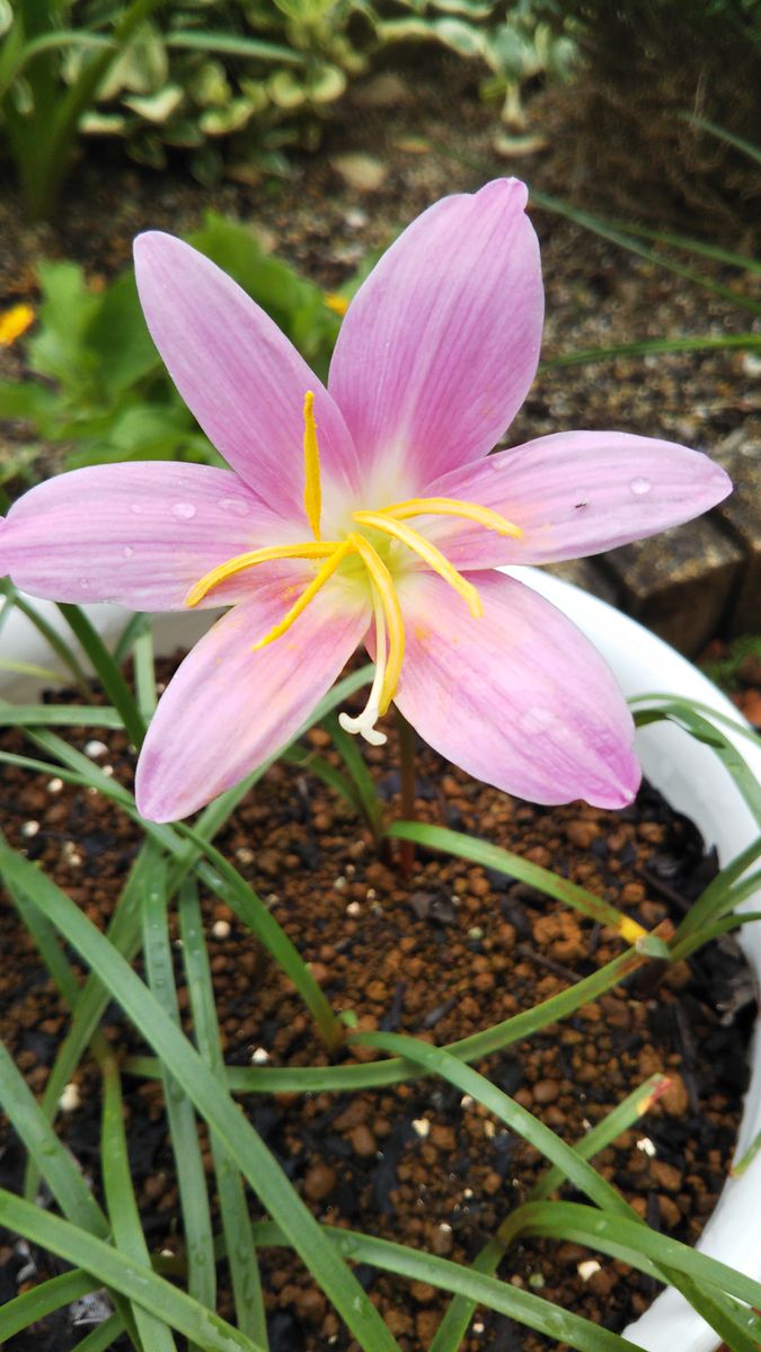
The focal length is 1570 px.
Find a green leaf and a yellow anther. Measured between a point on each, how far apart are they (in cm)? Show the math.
Green leaf: at (179, 1103), depth ≈ 21.5 cm
Yellow anther: at (390, 617), depth ≈ 17.5 cm
Difference across the image ≈ 7.1 cm
Depth difference = 21.5 - 17.5 = 4.0 cm
Distance = √(difference across the image² + depth difference²) = √(7.1² + 4.0²) = 8.1 cm
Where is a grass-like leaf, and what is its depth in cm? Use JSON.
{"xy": [405, 1067], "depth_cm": 21.8}
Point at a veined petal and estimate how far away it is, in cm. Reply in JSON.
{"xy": [440, 340], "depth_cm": 18.0}
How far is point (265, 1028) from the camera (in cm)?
24.7
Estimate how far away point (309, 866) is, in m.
0.267
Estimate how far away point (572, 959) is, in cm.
25.4
